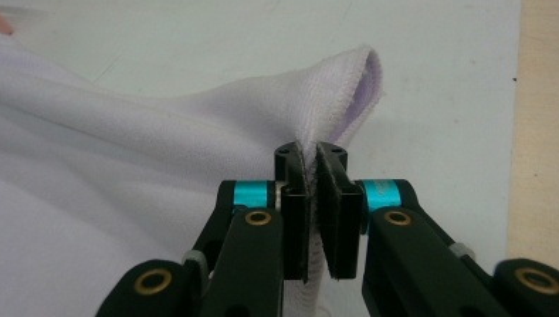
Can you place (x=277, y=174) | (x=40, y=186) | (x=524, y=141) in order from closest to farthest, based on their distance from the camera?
(x=277, y=174) → (x=524, y=141) → (x=40, y=186)

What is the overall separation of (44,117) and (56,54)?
157mm

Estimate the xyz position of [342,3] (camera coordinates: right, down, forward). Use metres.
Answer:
(0.056, -0.138, 0.274)

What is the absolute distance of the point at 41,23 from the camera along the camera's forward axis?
39.3 cm

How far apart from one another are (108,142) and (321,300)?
0.16 meters

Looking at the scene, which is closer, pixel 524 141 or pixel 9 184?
pixel 524 141

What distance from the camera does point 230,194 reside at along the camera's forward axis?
0.09m

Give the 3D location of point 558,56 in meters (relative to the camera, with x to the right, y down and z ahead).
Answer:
(0.195, -0.072, 0.217)

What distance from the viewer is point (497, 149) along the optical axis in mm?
166

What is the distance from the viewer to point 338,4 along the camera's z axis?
275mm

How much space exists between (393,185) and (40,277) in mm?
205

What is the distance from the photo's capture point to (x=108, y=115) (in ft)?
0.64

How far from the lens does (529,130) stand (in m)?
0.19

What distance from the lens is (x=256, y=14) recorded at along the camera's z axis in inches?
11.56

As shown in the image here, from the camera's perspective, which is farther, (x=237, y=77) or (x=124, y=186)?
(x=237, y=77)

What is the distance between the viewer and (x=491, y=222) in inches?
5.74

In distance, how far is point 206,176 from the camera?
0.17m

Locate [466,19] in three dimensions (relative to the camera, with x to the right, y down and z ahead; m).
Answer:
(0.139, -0.104, 0.230)

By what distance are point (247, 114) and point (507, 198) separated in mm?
141

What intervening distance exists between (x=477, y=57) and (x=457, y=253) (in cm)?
19.3

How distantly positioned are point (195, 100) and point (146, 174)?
0.06 m

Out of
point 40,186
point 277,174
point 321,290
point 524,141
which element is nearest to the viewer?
point 277,174

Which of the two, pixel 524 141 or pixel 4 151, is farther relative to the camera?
pixel 4 151
